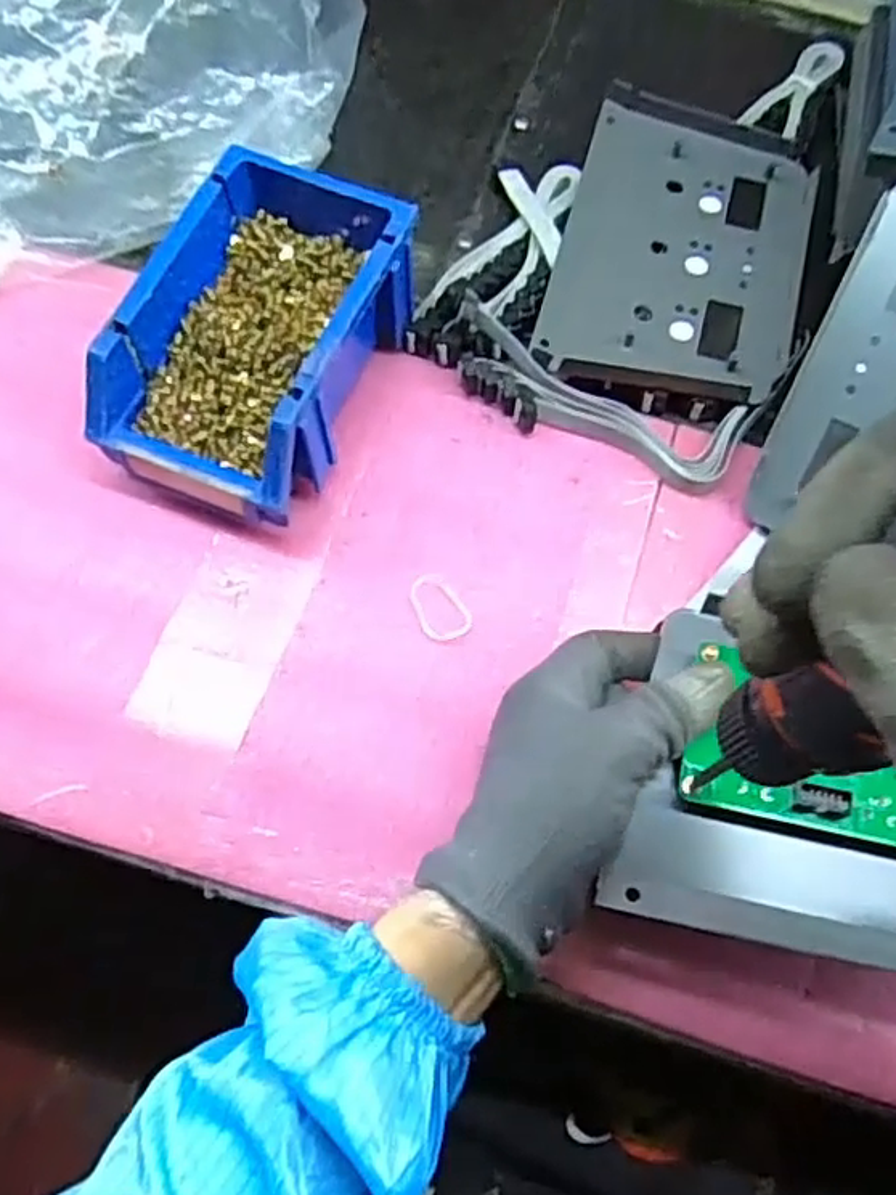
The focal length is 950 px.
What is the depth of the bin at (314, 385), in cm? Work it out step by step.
Opposite edges: (336, 178), (162, 487)
Real size ≈ 17.2 cm
Apparent size = √((336 - 162)² + (487 - 178)²) = 355 px
Depth = focal length × real size / apparent size = 950 × 17.2 / 355 = 46.0 cm
